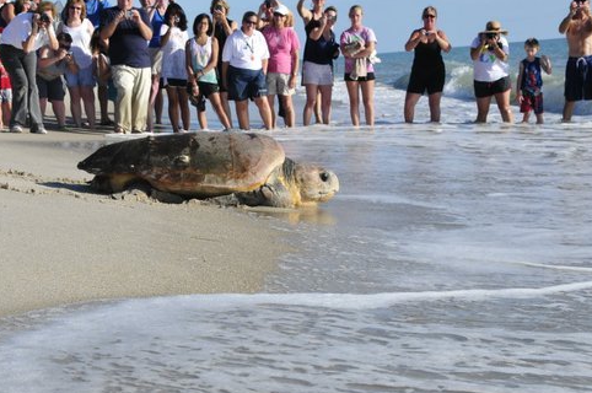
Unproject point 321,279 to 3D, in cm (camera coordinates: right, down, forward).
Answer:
(11, 37, 471)

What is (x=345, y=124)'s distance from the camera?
14.9 metres

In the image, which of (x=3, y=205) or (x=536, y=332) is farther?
(x=3, y=205)

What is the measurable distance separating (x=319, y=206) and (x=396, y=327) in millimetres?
3517

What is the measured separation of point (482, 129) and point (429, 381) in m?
10.7

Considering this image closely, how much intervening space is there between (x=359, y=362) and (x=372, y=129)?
10.3m

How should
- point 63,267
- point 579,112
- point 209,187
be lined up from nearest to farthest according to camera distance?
point 63,267, point 209,187, point 579,112

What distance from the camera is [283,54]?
511 inches

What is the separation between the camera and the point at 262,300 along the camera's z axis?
4.20 metres

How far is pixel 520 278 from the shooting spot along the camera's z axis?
4.84 m

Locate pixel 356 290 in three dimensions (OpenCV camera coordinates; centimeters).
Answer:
(26, 40, 447)

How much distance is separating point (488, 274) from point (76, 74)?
827 cm

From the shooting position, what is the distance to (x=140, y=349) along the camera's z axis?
335cm

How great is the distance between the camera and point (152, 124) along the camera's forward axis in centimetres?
1314

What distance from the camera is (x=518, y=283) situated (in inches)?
186

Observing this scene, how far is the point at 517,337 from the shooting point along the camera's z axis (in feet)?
12.0

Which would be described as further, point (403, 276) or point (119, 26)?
point (119, 26)

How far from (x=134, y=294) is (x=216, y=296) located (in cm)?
33

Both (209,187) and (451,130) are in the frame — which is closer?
(209,187)

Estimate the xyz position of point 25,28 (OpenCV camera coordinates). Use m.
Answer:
(-2.83, -1.75, 10.84)

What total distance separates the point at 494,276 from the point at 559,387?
1.83m

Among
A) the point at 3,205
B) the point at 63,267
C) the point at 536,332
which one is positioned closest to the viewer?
the point at 536,332

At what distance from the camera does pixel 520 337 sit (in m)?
3.65
